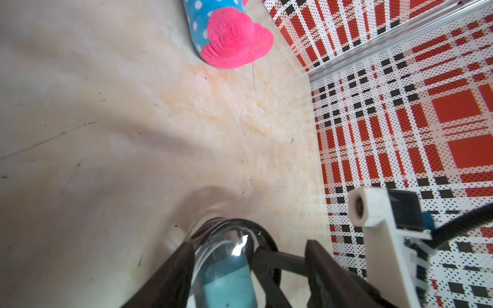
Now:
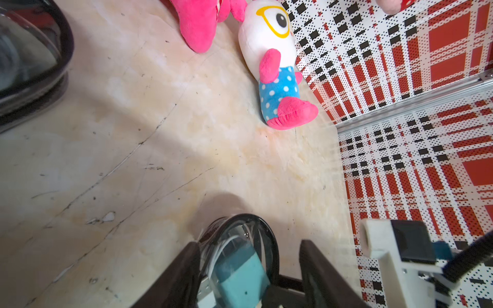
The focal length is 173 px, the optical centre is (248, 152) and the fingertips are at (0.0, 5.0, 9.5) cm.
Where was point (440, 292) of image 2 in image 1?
[421, 258]
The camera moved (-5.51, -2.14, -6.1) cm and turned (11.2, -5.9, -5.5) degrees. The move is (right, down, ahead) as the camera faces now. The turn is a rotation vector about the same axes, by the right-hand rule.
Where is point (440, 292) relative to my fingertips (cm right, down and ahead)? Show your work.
Match in image 1: (421, 258)
Lens distortion: small
Corrected for the turn = (421, 258) rotated by (-11.2, 5.9, 5.5) degrees = (483, 356)
Parallax in y = 356 - 292 = 64 px
Pixels from centre = 356 - 152 = 204 px
Depth = (focal length * move down - pixels from centre * move ahead) / parallax = (173 * (-2.14) - 204 * (-6.1)) / 64 = (-370.22 - (-1244.4)) / 64 = 874.18 / 64 = 13.7 cm
Right of the camera ~ 15.2 cm
Down from the camera ~ 10.5 cm
Offset = (right, down, depth) - fingertips = (15.2, 10.5, 13.7) - (0.0, 5.0, 9.5) = (15.2, 5.5, 4.2) cm
Between the fingers? no
